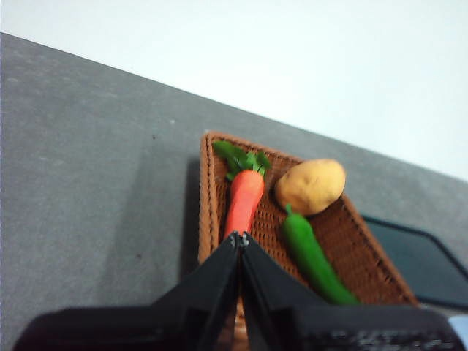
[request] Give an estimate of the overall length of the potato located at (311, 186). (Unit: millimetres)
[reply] approximately 92 millimetres
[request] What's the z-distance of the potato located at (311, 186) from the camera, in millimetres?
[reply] approximately 393 millimetres
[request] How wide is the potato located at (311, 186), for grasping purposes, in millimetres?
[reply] approximately 64 millimetres
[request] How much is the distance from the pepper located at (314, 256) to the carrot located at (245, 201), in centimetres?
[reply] approximately 8.9 centimetres
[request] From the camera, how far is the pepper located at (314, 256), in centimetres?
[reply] approximately 33.1 centimetres
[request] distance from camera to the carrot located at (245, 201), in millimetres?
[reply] approximately 352 millimetres
